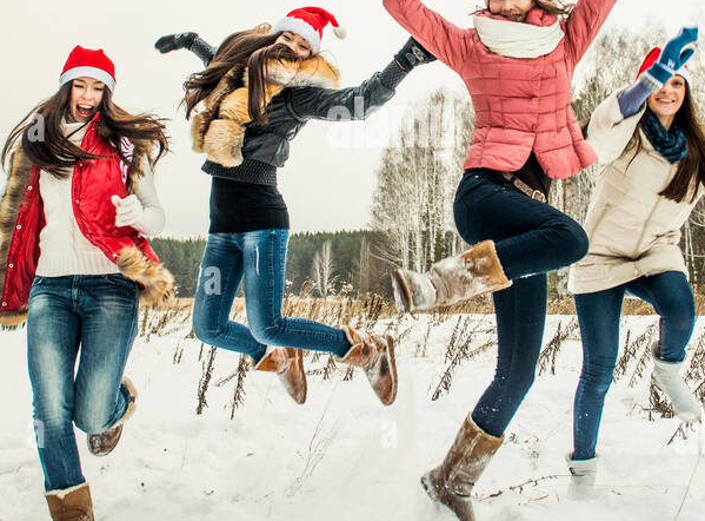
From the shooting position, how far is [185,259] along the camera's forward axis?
1110 inches

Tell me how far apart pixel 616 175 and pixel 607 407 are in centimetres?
214

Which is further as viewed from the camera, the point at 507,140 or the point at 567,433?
the point at 567,433

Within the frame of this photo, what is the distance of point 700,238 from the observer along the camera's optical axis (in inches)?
954

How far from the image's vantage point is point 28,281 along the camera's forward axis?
352 centimetres

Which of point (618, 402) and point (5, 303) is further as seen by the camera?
point (618, 402)

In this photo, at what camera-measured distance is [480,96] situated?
334 centimetres

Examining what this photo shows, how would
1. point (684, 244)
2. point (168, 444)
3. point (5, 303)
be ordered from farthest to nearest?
point (684, 244) → point (168, 444) → point (5, 303)

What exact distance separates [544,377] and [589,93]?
1445cm

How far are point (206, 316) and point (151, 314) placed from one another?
640 centimetres

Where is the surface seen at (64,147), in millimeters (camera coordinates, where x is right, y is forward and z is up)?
(-1284, 3443, 512)

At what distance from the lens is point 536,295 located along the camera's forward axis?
130 inches

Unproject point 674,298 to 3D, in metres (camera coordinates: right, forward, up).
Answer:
(1.56, 3.64, -0.18)

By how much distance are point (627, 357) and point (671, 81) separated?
3.20 meters

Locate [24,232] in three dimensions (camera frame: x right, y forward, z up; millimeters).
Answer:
(-1455, 3475, 135)

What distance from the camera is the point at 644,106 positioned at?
11.5 ft

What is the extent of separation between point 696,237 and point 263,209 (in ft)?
76.3

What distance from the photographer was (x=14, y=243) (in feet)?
11.5

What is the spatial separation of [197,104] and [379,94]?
3.67 ft

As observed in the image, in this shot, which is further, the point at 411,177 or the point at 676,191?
the point at 411,177

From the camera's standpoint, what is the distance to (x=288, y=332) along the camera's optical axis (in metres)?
4.10

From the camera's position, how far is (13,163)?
3547mm

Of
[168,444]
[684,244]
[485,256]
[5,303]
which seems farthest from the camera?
[684,244]
